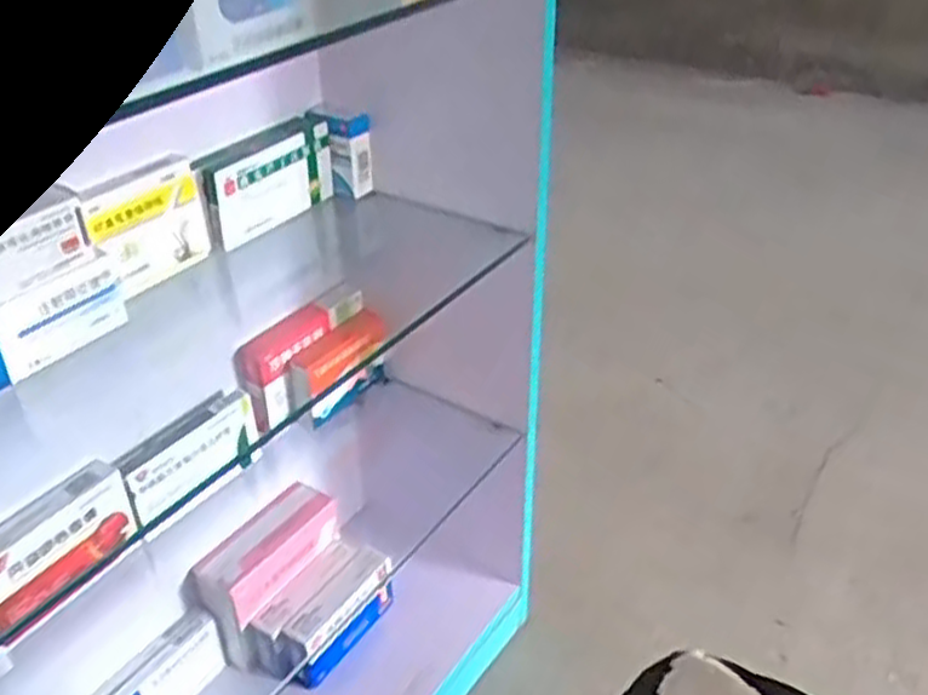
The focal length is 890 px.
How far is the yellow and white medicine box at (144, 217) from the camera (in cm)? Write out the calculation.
Endpoints: (90, 242), (201, 195)
Actual span ≈ 9.9 cm
Span in pixels = √((201 - 90)² + (242 - 195)²) = 121 px
Distance = focal length × actual span / span in pixels = 890 × 9.9 / 121 = 72.8 cm
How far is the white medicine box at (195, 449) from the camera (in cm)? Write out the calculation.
Endpoints: (127, 494), (252, 407)
Actual span ≈ 14.5 cm
Span in pixels = √((252 - 127)² + (494 - 407)²) = 152 px
Distance = focal length × actual span / span in pixels = 890 × 14.5 / 152 = 84.9 cm
